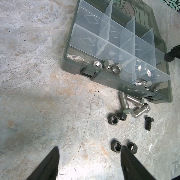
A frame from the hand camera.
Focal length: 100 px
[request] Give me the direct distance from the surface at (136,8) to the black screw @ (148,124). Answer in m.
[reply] 0.415 m
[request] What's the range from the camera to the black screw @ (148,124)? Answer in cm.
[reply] 26.4 cm
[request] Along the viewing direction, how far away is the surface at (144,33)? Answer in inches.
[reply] 12.4 in
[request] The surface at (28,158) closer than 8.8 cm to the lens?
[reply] nope
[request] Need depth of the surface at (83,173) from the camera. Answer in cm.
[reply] 18.1 cm
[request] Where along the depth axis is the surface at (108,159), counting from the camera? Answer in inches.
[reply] 8.1 in
